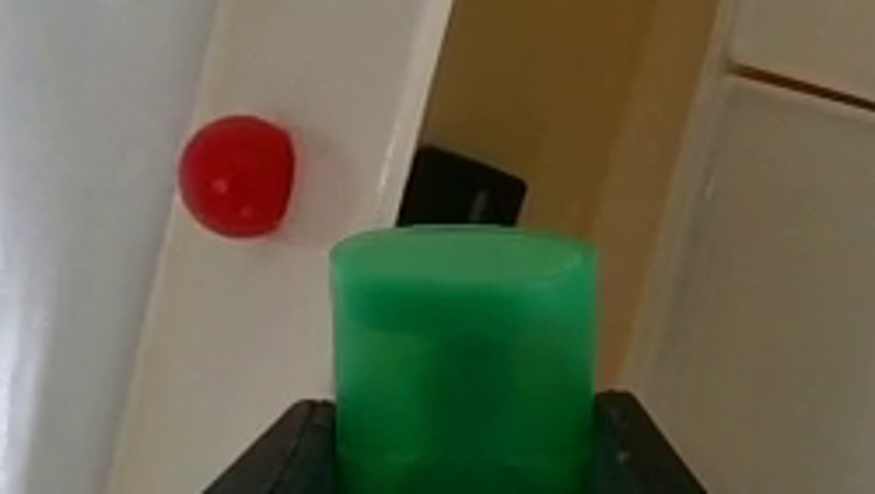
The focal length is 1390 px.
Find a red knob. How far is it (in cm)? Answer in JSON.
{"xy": [236, 176], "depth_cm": 20.8}
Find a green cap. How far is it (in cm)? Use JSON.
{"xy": [470, 404], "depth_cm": 12.7}
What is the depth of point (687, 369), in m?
0.198
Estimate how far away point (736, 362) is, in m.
0.190
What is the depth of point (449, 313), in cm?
12.6
